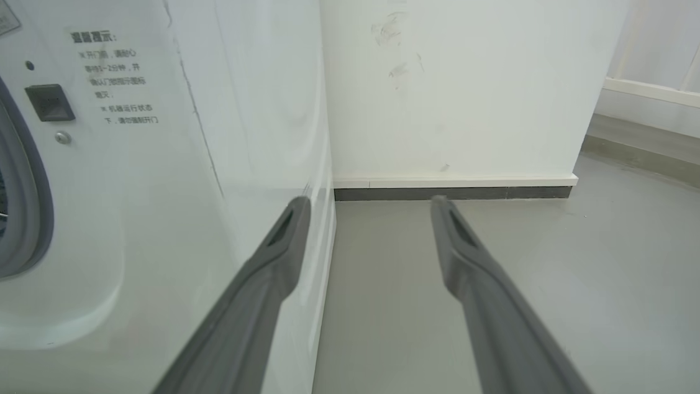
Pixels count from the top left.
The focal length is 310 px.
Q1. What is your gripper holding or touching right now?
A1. Nothing; it's empty.

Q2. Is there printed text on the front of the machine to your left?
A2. Yes, there is.

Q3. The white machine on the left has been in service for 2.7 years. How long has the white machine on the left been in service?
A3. It has been in service for 2.7 years.

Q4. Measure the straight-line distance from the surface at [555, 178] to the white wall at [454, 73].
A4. 42.7 centimetres

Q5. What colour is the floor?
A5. Grey.

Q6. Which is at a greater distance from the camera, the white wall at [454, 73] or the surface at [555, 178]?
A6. the surface at [555, 178]

